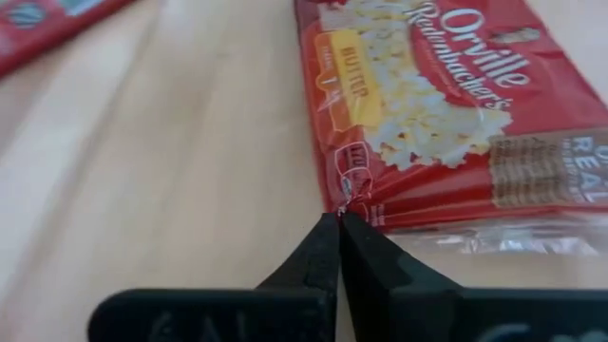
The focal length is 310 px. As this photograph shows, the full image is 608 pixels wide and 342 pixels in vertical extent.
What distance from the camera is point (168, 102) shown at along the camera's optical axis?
12.3 cm

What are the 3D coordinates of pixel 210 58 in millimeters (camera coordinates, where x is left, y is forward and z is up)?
(41, 131, 49)

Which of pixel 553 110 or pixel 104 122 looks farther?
pixel 104 122

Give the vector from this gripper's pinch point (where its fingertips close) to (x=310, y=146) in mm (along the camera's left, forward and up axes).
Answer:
(9, 1, 28)

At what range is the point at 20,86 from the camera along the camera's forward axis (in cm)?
13.3

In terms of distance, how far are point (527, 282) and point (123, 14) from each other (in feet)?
0.65

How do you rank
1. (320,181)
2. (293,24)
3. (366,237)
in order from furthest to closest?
1. (293,24)
2. (320,181)
3. (366,237)

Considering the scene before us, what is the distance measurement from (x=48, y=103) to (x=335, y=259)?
0.14 meters

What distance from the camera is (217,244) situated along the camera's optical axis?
9.7 centimetres

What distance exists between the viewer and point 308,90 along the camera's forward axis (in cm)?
11.9

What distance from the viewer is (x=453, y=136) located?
99mm

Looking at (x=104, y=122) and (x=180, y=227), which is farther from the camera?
(x=104, y=122)

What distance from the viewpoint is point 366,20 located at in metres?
0.13

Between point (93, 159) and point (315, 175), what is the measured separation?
84 millimetres

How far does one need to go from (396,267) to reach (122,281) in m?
0.08

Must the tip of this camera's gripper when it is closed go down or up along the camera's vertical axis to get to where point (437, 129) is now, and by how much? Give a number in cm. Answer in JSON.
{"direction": "up", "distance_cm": 3.3}

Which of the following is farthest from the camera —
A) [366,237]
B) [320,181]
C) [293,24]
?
[293,24]

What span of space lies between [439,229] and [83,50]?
0.17 meters

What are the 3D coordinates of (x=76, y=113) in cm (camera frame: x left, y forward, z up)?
(9.4, 12.4, 2.4)

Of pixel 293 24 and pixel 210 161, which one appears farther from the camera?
pixel 293 24

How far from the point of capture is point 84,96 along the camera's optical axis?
0.420ft

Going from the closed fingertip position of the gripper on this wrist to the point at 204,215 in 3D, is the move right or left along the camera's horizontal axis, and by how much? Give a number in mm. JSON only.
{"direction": "left", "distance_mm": 44}

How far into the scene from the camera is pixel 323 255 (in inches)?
2.85

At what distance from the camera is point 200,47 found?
135mm

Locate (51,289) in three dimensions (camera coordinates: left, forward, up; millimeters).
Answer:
(79, 94, -36)

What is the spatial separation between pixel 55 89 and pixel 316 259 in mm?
138

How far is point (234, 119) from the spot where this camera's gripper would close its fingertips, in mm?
55
